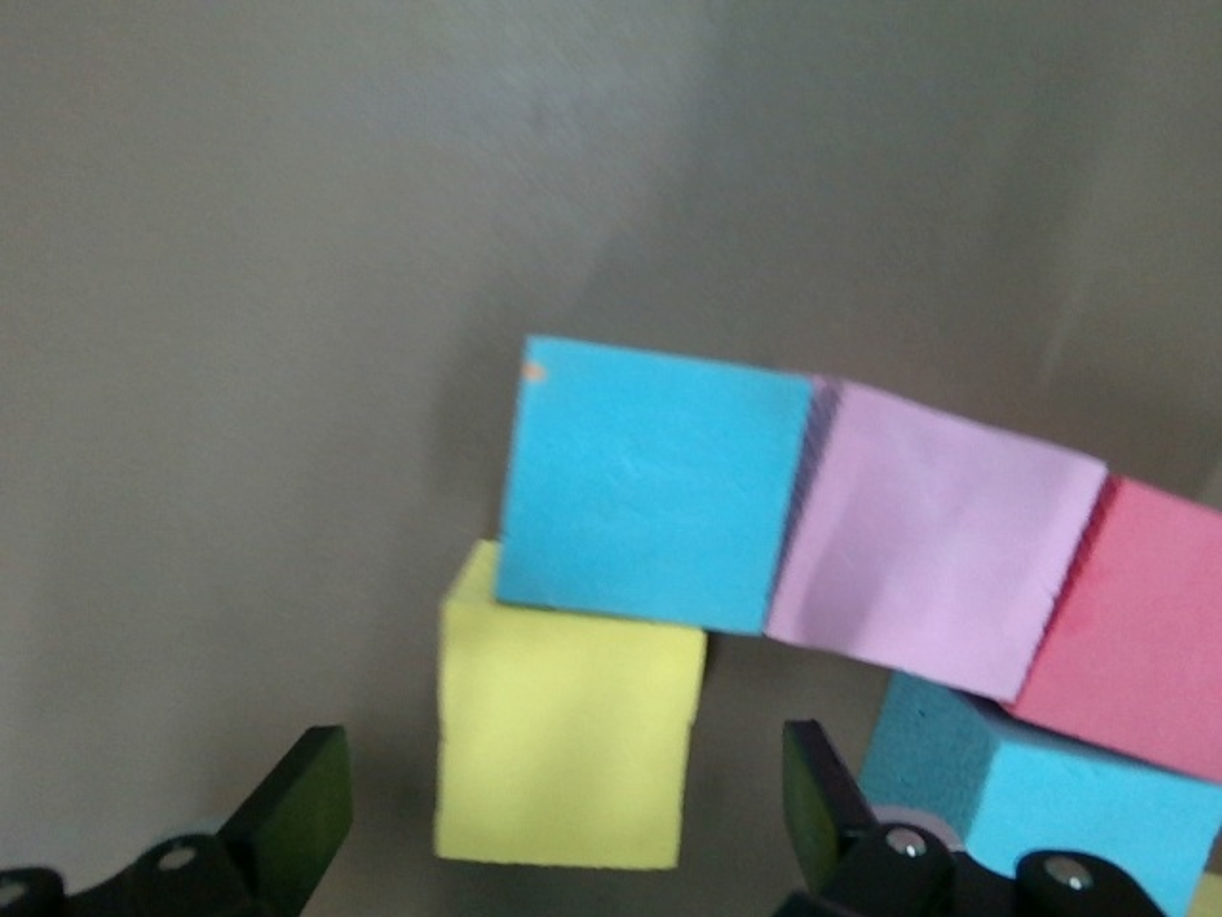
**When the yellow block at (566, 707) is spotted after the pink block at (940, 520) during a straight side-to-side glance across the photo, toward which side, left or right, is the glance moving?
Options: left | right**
left

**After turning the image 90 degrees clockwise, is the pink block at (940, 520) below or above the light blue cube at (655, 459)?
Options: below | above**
below

